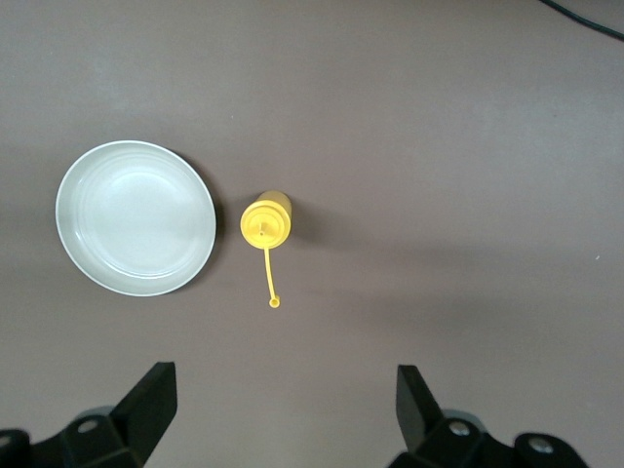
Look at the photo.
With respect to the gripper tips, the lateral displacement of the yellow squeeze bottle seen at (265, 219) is 32 mm left.
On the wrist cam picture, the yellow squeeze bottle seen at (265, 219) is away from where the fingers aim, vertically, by 52 mm up.
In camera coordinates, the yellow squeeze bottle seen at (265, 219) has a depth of 349 mm.
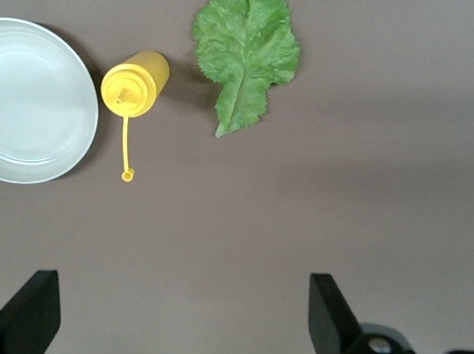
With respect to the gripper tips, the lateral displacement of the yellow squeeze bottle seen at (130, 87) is 58 mm left.
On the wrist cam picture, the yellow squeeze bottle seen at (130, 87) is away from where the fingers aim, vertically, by 70 mm up.
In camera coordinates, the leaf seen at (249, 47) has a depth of 478 mm.
